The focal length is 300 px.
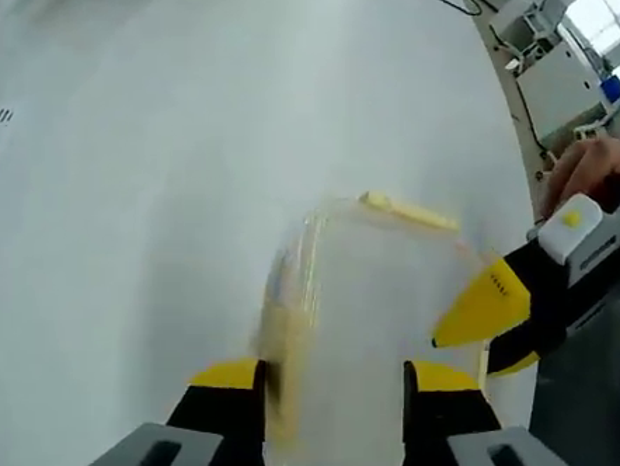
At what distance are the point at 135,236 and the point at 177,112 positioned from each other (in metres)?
0.100

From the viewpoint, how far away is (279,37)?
254 mm

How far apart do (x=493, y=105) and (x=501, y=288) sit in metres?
0.374

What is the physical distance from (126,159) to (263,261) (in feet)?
0.409

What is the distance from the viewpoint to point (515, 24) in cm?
201.0

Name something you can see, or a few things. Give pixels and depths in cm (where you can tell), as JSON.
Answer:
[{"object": "clear plastic food container", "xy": [369, 341]}, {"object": "white table", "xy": [145, 159], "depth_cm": 18.4}]

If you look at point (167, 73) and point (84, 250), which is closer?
point (84, 250)

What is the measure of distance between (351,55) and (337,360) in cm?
29.1

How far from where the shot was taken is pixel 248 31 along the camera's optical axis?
24.5cm

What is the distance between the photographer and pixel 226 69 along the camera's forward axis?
224 millimetres

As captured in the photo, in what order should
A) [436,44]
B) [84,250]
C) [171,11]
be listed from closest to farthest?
[84,250]
[171,11]
[436,44]

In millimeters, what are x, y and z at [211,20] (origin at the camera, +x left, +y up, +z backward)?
(108, 217, -236)

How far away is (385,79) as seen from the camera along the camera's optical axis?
0.917ft

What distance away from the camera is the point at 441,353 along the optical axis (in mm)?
211

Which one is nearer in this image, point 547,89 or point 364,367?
point 364,367

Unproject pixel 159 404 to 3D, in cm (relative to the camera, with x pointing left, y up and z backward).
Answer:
(9.6, -10.7, -14.5)

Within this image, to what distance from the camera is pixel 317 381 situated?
17.9 cm

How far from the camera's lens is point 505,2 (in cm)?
254.3
